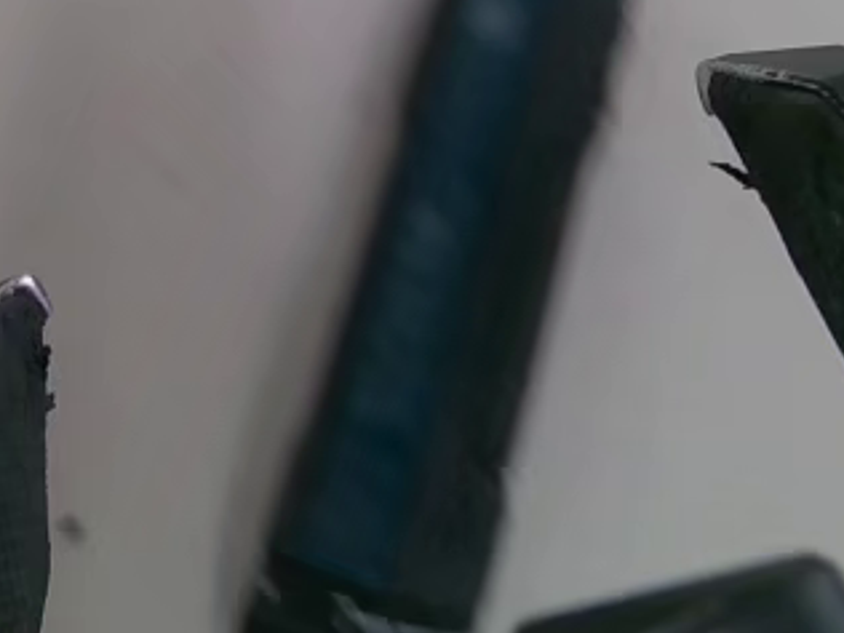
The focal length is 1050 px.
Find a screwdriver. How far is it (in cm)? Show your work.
Position in the image: (466, 276)
Edge pixels: (362, 257), (546, 305)
Size in the image = sqrt((546 - 362)**2 + (305 - 257)**2) = 190 px
True size ~ 3.3 cm
Depth = focal length * true size / size in the image = 1050 * 3.3 / 190 = 18.2 cm
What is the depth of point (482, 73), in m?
0.19
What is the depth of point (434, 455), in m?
0.17
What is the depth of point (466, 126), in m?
0.19
